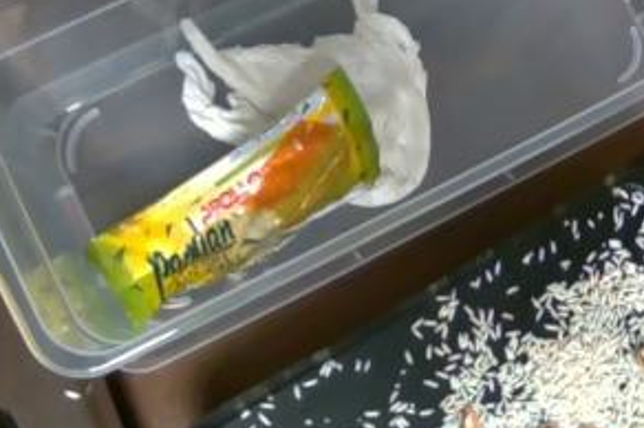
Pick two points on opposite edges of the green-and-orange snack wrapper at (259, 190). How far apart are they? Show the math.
Actual size ~ 13.2 cm
Endpoints: (115, 292), (368, 114)
Size in pixels = sqrt((368 - 115)**2 + (292 - 114)**2) = 309 px
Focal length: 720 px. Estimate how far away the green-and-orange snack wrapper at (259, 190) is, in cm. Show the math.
Distance from the camera = focal length * actual size / size in pixels = 720 * 13.2 / 309 = 30.8 cm
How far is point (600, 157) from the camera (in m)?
0.362
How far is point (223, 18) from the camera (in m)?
0.338
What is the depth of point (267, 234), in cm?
30.8
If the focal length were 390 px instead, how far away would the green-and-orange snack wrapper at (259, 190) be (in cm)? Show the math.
Distance from the camera = focal length * actual size / size in pixels = 390 * 13.2 / 309 = 16.7 cm
